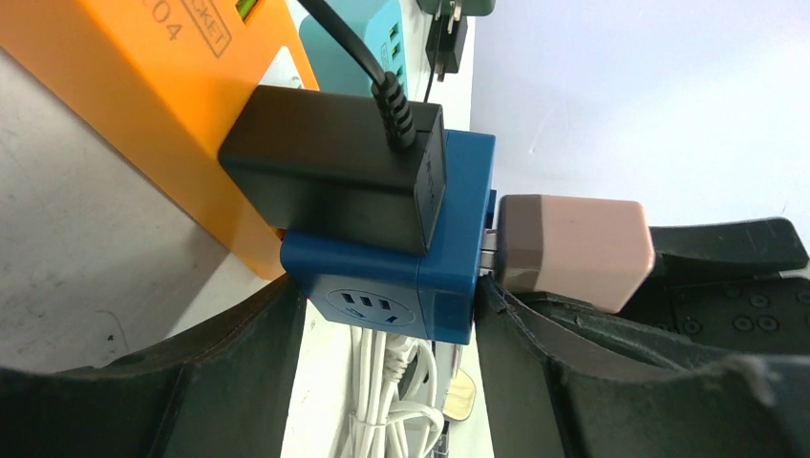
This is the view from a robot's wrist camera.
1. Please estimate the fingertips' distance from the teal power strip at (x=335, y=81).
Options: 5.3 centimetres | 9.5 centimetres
9.5 centimetres
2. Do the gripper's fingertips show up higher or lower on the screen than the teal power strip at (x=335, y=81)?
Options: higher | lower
lower
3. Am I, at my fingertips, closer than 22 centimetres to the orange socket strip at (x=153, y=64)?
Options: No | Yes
Yes
